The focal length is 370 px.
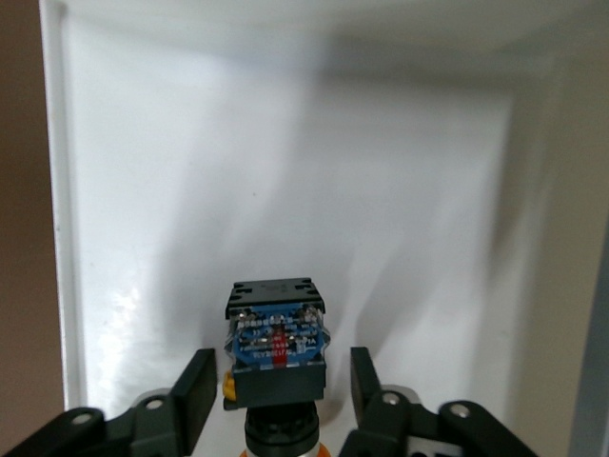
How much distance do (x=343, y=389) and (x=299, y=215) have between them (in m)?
0.088

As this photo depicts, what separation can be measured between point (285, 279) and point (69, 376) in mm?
99

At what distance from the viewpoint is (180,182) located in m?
0.151

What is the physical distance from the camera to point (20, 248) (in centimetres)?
19.7

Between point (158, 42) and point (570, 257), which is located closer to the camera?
point (158, 42)

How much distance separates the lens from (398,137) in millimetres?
159

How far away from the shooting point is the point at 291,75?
149 mm

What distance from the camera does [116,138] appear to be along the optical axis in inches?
5.68

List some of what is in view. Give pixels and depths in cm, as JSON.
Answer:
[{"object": "white drawer floor", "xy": [285, 170], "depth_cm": 15.6}, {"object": "button", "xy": [282, 375], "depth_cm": 12.3}]

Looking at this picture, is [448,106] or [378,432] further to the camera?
[448,106]

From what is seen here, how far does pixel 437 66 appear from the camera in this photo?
15.5 centimetres

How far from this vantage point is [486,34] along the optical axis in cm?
14.6

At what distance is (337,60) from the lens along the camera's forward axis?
5.89 inches

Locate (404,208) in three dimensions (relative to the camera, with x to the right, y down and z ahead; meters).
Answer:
(0.044, -0.010, 0.165)

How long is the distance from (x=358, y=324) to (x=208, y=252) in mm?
76

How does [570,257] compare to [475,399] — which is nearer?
[570,257]

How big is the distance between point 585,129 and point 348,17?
11.0 cm

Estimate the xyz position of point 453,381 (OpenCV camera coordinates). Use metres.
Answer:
(0.074, 0.077, 0.185)
